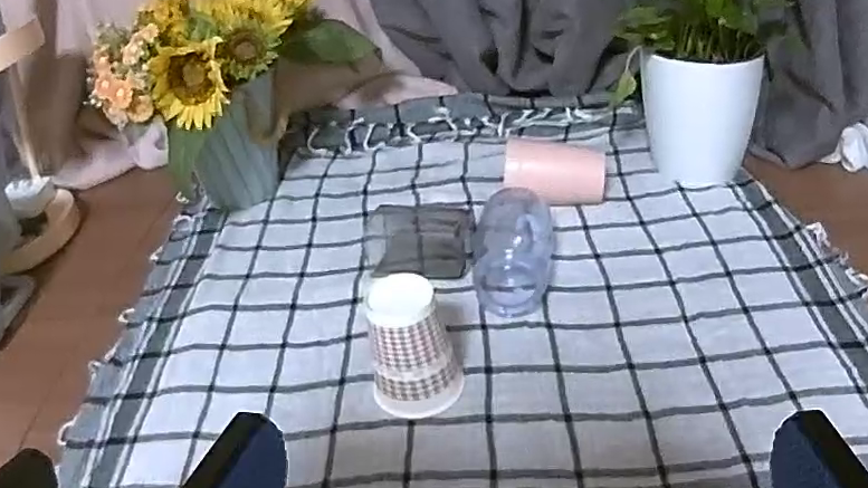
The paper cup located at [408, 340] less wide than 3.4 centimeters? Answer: no
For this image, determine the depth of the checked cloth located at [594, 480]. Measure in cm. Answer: 44.8 centimeters
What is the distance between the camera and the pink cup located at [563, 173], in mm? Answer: 717 millimeters
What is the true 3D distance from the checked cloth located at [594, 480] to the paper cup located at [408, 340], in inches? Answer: 6.4 inches
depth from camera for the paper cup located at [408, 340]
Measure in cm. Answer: 47.6 centimeters
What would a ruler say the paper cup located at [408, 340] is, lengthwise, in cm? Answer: 10.9 centimeters
